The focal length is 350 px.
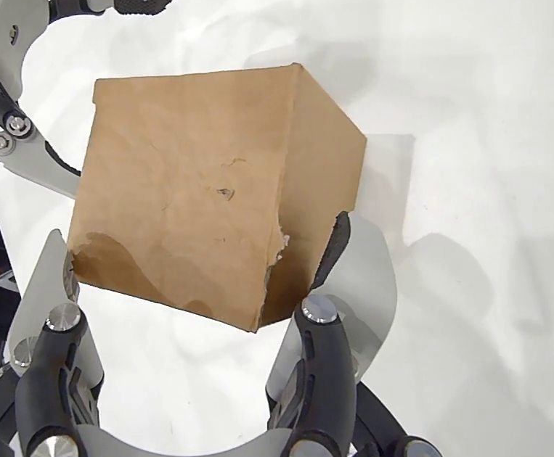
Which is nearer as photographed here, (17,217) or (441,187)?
(441,187)

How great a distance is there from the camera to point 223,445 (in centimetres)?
21.9

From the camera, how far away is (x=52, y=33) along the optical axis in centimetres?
33.2

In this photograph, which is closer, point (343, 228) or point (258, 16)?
point (343, 228)

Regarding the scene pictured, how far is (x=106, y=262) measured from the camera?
0.11 m

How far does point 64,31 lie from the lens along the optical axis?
31.9cm

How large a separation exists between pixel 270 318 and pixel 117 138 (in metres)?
0.08

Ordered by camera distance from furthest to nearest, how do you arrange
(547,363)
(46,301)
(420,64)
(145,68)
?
1. (145,68)
2. (420,64)
3. (547,363)
4. (46,301)

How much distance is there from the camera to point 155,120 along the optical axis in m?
0.11

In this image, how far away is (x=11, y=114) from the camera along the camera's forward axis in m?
0.12

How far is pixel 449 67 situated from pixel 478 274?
86mm

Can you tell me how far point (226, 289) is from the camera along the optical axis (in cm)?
10.0

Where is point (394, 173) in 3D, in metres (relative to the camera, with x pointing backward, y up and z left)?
(-0.169, 0.024, -0.051)

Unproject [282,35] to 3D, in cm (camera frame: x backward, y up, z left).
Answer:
(-19.7, 10.8, -0.2)

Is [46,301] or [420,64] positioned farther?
[420,64]

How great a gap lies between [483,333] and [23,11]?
0.777ft

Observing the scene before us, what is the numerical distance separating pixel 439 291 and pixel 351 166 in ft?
0.21

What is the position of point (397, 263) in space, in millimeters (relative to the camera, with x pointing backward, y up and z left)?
(-168, -16, -52)

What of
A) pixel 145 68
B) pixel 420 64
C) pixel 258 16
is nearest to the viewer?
pixel 420 64

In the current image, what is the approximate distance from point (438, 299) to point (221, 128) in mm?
117

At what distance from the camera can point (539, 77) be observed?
142 mm

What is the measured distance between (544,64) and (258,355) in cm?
18.6

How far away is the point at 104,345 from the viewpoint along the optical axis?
0.942ft
